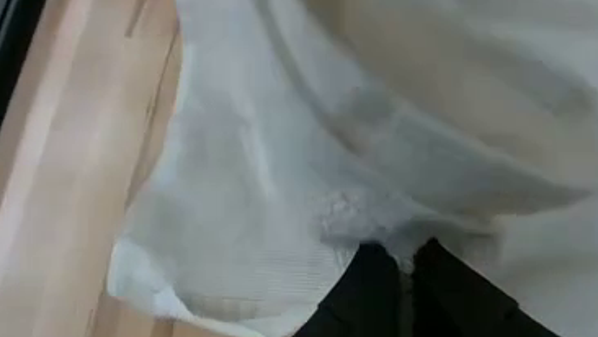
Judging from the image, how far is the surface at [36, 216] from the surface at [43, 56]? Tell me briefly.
Roughly 128 mm in a straight line.
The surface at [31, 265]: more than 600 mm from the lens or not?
Nope
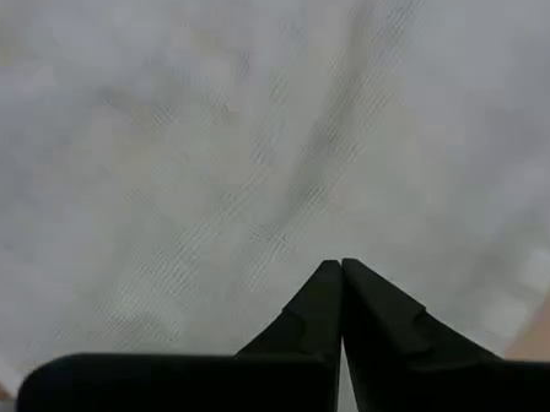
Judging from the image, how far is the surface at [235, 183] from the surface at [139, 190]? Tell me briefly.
Roughly 38 mm in a straight line.
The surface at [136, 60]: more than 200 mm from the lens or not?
Nope
